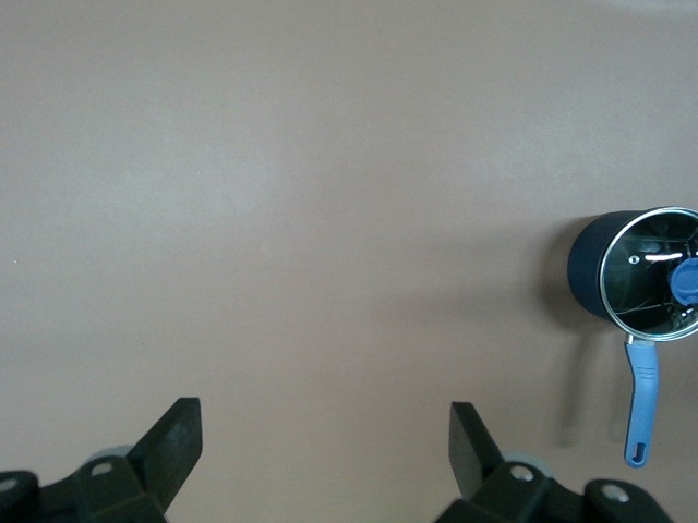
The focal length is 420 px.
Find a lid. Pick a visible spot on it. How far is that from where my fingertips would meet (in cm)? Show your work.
Where the fingertips would meet: pixel (325, 425), depth ≈ 16.4 cm
Lid: pixel (650, 260), depth ≈ 57.9 cm
Ahead = object depth − fingertip depth = 57.9 − 16.4 = 41.5 cm
Right of the fingertips ≈ 42.2 cm
Down from the fingertips ≈ -6.9 cm
Straight-line distance = √(ahead² + right² + down²) = √(41.5² + 42.2² + (-6.9)²) = 59.6 cm
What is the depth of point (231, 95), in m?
0.57
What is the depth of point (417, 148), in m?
0.59
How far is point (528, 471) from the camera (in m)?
0.10
